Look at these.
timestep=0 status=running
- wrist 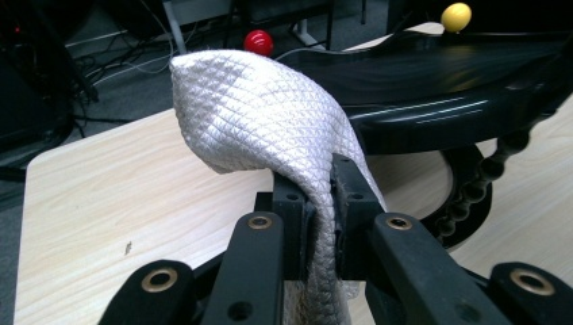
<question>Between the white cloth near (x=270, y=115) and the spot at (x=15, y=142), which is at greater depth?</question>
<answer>The spot at (x=15, y=142)</answer>
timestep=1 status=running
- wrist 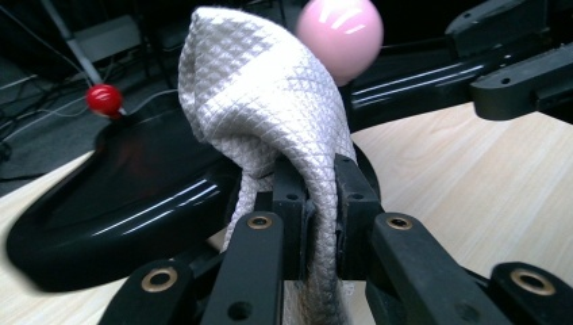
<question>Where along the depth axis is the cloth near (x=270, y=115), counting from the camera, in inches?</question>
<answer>3.4 inches</answer>
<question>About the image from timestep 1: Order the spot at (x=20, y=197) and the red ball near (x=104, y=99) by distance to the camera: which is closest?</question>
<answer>The red ball near (x=104, y=99)</answer>
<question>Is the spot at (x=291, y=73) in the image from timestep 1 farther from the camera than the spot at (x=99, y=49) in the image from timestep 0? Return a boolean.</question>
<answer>False</answer>
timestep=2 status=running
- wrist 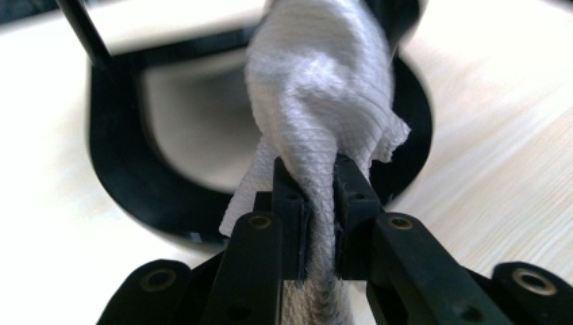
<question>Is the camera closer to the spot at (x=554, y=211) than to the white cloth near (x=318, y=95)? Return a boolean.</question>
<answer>False</answer>
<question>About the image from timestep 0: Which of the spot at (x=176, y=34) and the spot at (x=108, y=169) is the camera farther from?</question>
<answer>The spot at (x=176, y=34)</answer>
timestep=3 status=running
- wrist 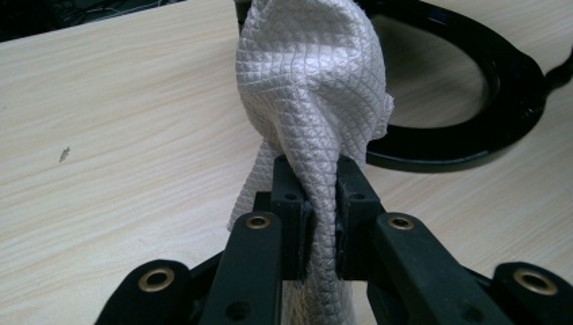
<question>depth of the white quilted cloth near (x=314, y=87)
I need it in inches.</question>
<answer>3.4 inches</answer>
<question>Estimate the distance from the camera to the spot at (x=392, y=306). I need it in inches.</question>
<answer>2.6 inches</answer>
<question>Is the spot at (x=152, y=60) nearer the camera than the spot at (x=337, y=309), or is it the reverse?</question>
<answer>The spot at (x=337, y=309)</answer>
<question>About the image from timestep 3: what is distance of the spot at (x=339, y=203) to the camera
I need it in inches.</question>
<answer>3.3 inches</answer>
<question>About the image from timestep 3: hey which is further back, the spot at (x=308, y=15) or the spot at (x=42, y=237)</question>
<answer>The spot at (x=42, y=237)</answer>
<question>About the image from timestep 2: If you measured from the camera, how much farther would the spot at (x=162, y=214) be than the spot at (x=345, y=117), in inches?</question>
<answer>3.5 inches</answer>
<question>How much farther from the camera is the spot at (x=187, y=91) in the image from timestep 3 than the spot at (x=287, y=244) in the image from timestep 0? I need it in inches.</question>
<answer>8.4 inches</answer>
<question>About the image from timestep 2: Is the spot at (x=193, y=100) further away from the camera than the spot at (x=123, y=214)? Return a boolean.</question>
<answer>True</answer>
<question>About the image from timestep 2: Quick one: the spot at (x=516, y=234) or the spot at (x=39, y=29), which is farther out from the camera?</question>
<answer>The spot at (x=39, y=29)</answer>
